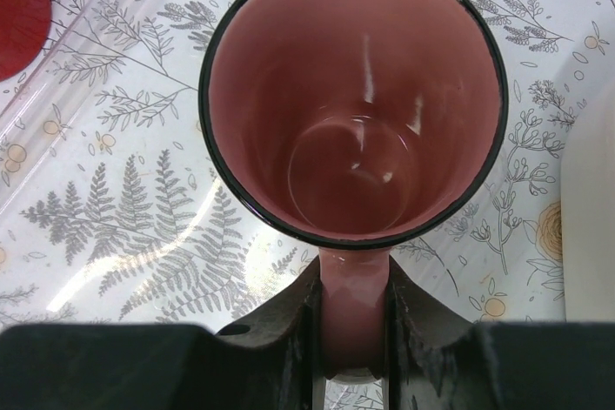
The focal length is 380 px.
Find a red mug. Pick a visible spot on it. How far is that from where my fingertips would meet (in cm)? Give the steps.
Where the fingertips would meet: at (353, 259), depth ≈ 14.9 cm
Red mug: at (353, 95), depth ≈ 15.0 cm
Ahead = object depth - fingertip depth = 15.0 - 14.9 = 0.1 cm
Right of the fingertips ≈ 0.0 cm
Down from the fingertips ≈ -6.5 cm
Straight-line distance = sqrt(ahead^2 + right^2 + down^2) = sqrt(0.1^2 + 0.0^2 + (-6.5)^2) = 6.5 cm
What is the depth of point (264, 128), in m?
0.131
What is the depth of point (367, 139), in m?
0.163
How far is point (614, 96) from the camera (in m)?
0.159
